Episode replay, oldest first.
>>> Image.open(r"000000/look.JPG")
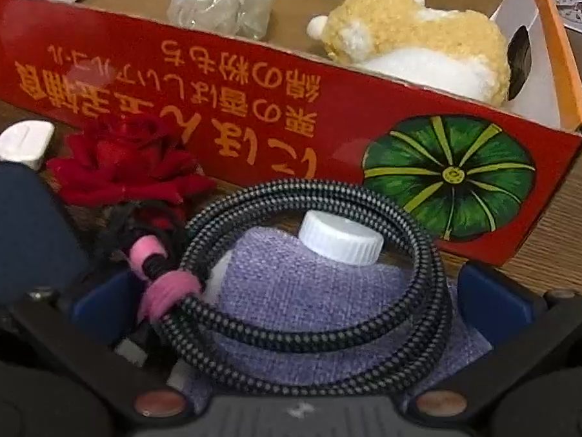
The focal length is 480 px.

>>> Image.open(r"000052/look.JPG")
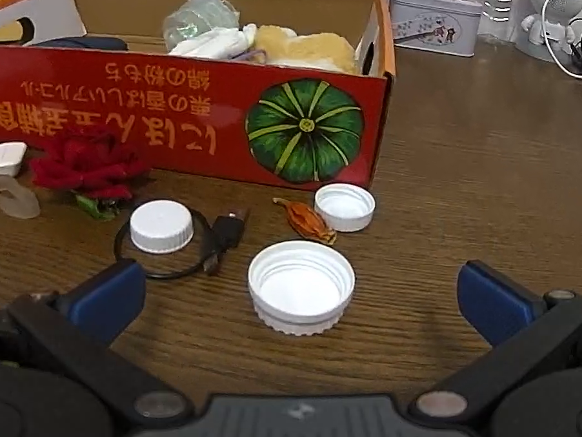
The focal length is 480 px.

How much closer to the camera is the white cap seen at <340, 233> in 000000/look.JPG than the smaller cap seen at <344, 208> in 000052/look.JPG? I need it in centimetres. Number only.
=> 8.1
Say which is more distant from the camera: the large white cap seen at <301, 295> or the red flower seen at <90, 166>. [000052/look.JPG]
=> red flower
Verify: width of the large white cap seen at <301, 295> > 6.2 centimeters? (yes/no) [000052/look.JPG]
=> No.
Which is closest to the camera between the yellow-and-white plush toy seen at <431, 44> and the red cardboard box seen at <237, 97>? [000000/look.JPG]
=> red cardboard box
